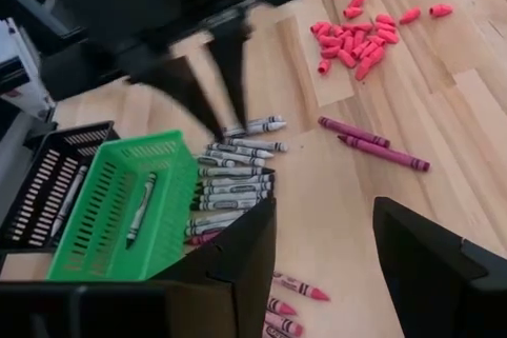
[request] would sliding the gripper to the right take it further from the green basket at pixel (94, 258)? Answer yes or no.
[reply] Yes.
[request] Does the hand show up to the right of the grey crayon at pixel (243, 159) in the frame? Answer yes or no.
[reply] Yes.
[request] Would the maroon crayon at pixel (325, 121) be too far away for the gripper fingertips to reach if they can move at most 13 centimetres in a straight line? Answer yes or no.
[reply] Yes.
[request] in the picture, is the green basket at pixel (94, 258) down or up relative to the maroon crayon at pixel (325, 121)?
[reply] Down.
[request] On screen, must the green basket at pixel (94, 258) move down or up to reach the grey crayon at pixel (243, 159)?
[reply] Up.
